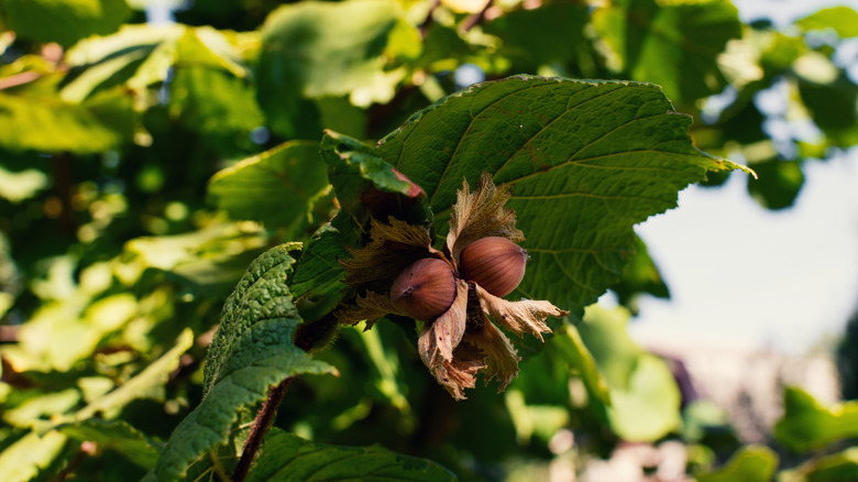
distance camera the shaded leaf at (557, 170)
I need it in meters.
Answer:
0.284 meters
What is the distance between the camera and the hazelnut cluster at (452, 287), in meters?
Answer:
0.241 meters
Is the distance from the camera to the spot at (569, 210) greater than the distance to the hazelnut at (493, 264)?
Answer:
yes
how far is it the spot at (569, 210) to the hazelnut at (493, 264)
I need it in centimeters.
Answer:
5.8 centimeters
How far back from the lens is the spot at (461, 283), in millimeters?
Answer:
245 millimeters
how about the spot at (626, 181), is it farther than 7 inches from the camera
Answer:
yes
